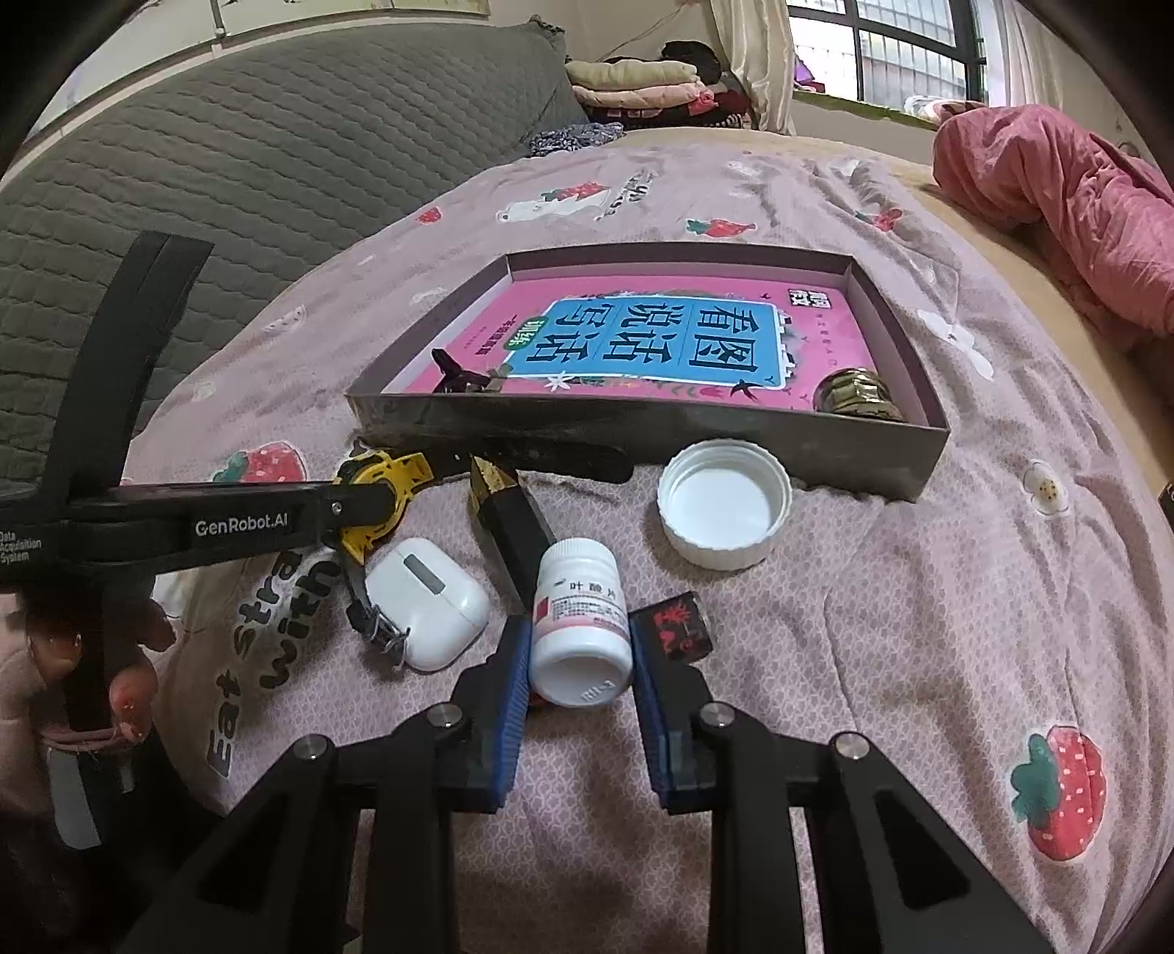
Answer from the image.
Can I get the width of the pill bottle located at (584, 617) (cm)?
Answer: 2.4 cm
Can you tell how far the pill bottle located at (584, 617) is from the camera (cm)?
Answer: 10.6 cm
